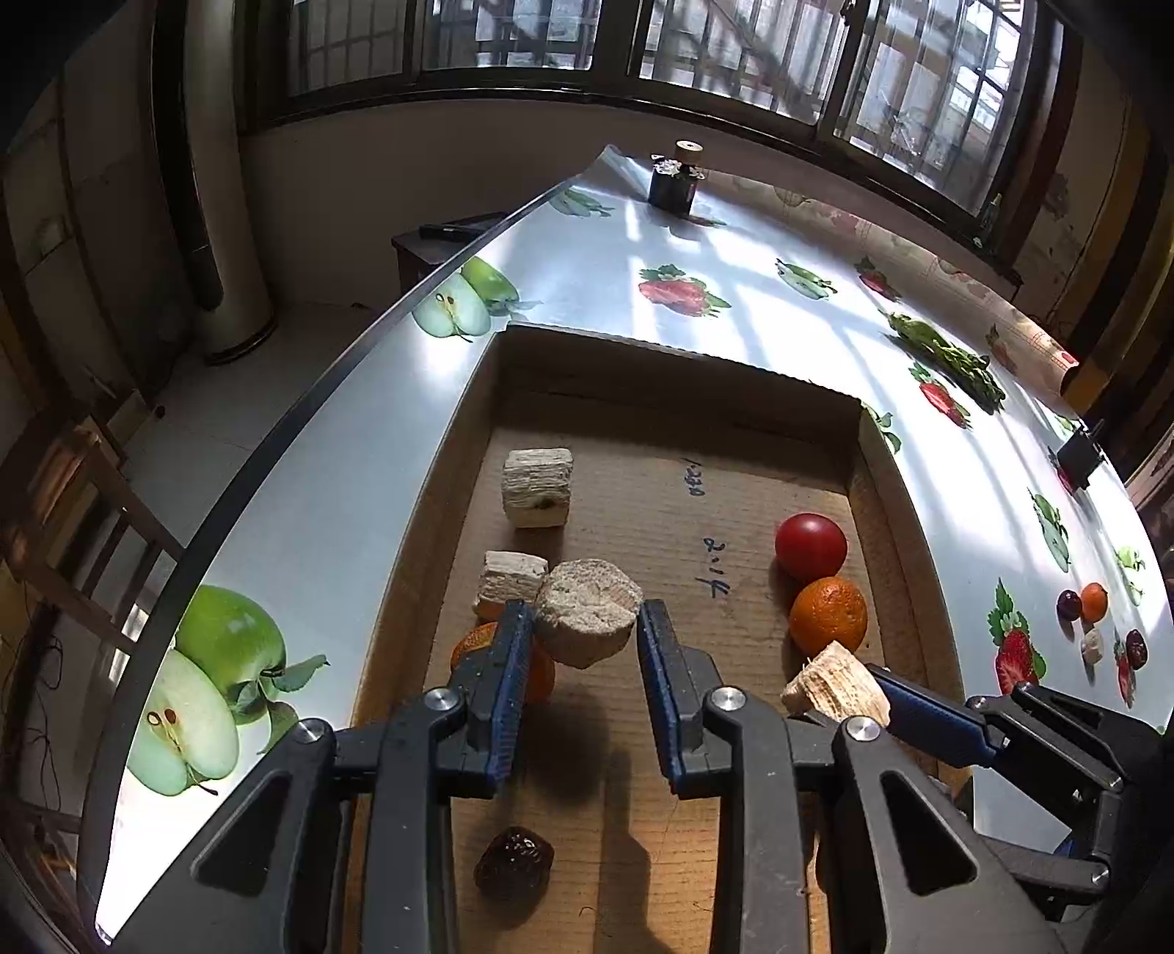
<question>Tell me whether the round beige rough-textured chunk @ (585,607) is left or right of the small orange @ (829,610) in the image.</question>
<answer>Left</answer>
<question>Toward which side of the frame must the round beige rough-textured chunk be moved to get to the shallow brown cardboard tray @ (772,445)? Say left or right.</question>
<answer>Right</answer>
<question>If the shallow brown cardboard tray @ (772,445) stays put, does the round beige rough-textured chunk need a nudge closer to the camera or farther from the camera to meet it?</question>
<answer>Farther</answer>
